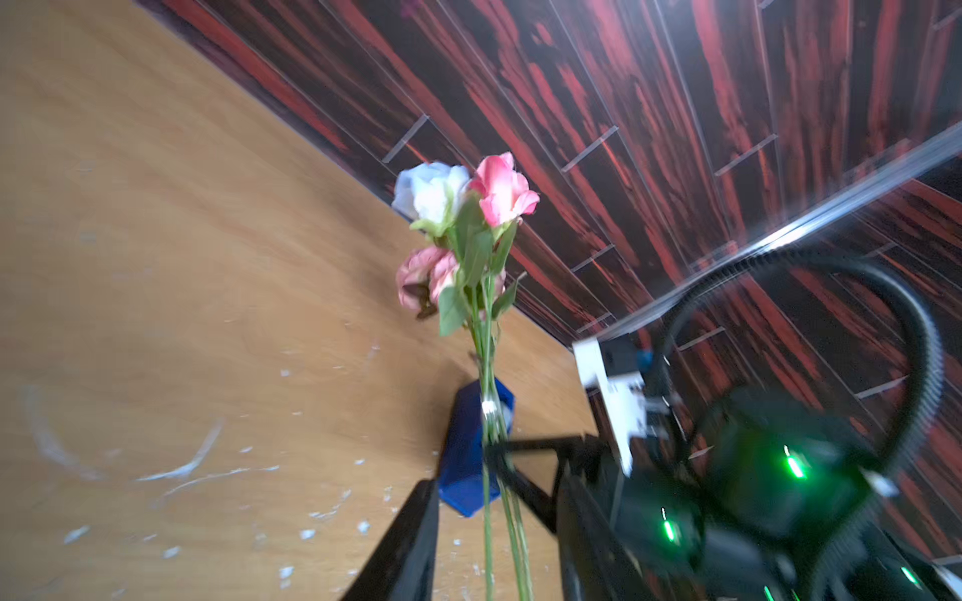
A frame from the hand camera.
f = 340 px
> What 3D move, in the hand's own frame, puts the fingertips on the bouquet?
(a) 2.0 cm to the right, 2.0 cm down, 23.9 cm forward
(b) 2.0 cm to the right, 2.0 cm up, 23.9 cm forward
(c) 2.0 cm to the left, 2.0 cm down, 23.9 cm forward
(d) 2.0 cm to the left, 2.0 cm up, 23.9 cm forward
(d) 2.0 cm to the left, 2.0 cm up, 23.9 cm forward
